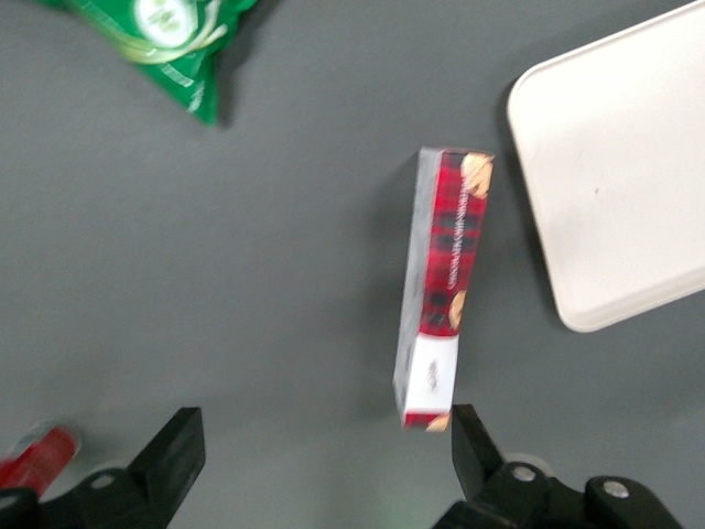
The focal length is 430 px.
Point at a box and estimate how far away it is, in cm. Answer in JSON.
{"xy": [445, 284], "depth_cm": 32.6}
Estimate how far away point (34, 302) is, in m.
0.395
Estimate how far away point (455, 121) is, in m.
0.380
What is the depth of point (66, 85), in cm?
34.6
